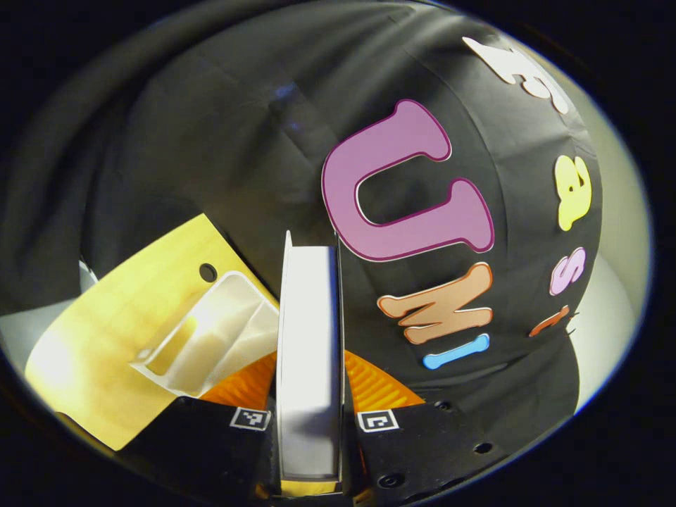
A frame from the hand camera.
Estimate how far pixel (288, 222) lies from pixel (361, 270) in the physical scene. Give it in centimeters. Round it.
21 centimeters.

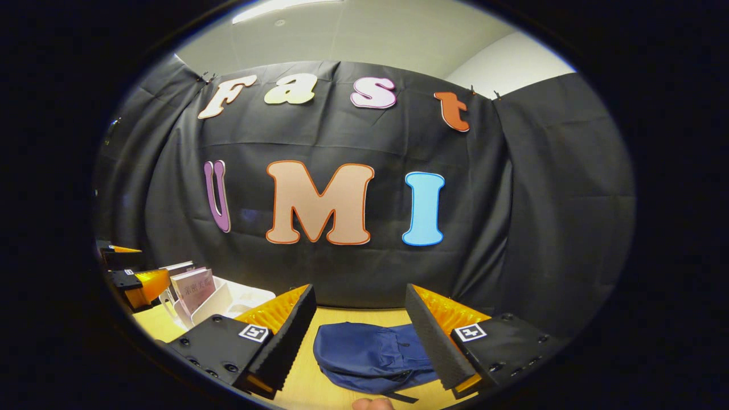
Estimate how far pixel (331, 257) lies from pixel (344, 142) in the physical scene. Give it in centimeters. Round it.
47 centimeters.

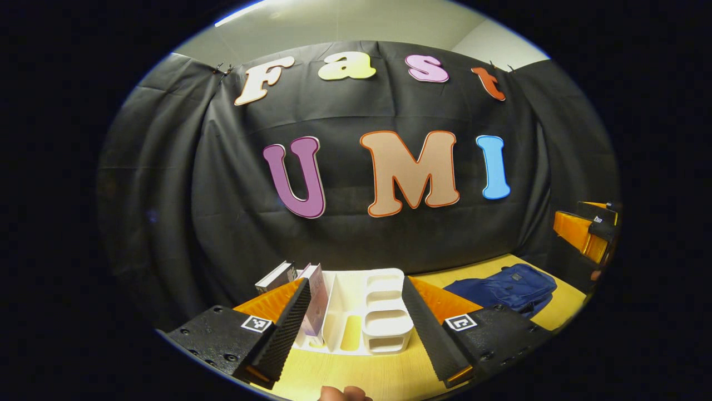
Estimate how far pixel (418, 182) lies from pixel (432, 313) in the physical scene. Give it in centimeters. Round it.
52 centimeters.

